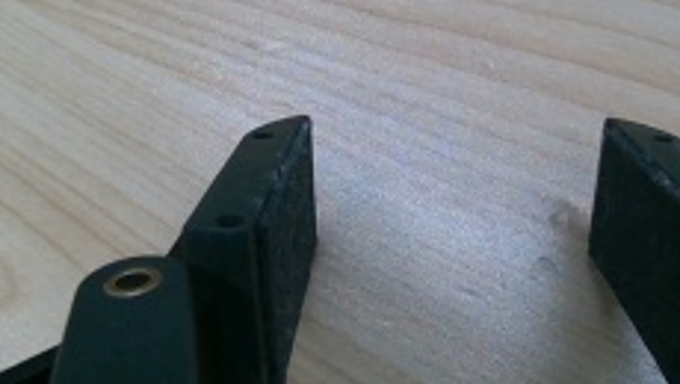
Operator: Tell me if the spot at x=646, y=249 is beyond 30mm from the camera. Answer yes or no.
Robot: Yes.
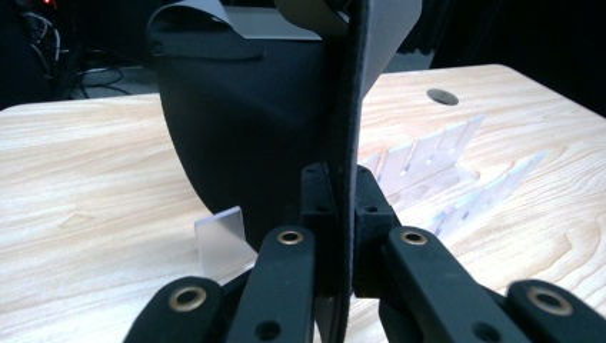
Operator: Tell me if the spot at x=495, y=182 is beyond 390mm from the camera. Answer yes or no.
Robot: No.
